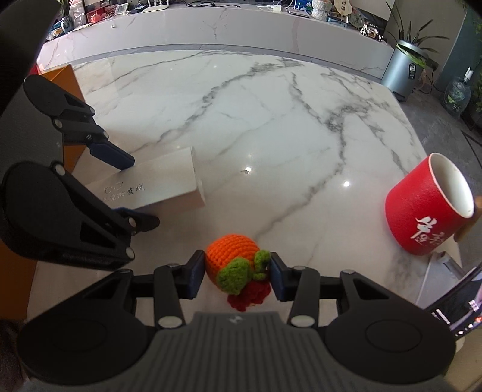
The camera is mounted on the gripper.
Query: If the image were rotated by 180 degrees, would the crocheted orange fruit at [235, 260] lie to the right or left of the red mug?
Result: right
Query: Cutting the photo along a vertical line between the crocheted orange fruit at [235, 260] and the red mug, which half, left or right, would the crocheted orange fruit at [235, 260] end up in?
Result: left
